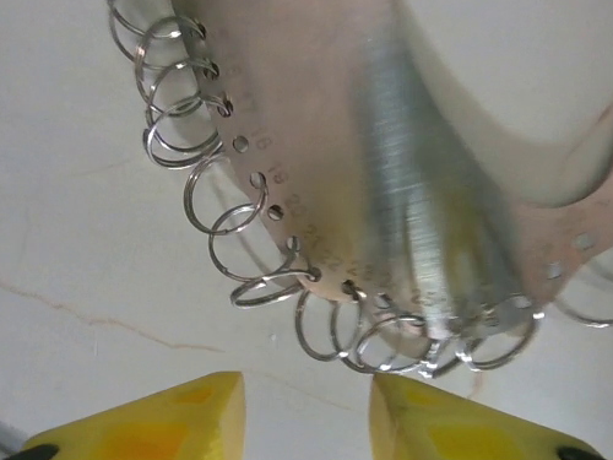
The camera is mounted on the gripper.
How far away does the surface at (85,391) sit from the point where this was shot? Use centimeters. 17.5 cm.
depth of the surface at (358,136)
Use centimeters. 11.9 cm.
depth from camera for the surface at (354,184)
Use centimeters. 12.3 cm.
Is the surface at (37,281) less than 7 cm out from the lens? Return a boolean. False
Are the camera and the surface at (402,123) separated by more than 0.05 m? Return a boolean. True
